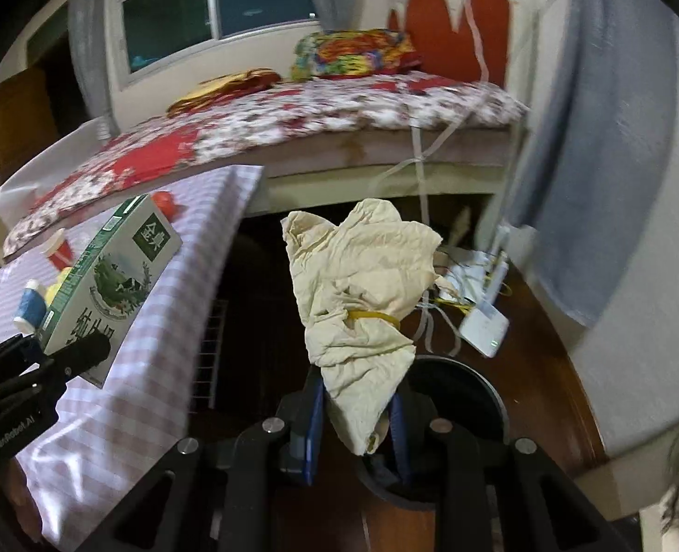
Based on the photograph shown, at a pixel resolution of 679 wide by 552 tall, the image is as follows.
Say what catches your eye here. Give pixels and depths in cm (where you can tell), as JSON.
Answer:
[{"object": "round black bin", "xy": [462, 395], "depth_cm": 42.8}, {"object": "yellow rubber band", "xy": [376, 314]}]

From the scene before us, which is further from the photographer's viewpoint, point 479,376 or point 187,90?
point 187,90

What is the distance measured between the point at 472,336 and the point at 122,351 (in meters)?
0.71

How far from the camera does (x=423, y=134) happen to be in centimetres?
57.6

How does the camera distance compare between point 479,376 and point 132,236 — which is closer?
point 132,236

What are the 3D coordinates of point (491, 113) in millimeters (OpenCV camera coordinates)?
(357, -400, 535)

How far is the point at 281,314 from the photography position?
792mm

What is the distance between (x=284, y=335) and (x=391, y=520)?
0.53 metres

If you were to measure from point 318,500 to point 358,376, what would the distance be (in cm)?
55.1

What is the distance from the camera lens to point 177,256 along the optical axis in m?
0.33

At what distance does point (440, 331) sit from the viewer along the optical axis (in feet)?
2.37

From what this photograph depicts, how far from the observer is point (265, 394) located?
1.822 ft

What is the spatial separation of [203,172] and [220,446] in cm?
64.5

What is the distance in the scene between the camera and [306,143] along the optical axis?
1.905 ft

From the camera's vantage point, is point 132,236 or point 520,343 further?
point 520,343

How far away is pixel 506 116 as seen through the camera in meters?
0.54

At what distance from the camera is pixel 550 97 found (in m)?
0.31

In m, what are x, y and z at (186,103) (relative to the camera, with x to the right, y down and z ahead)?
(-0.700, -0.795, 0.984)
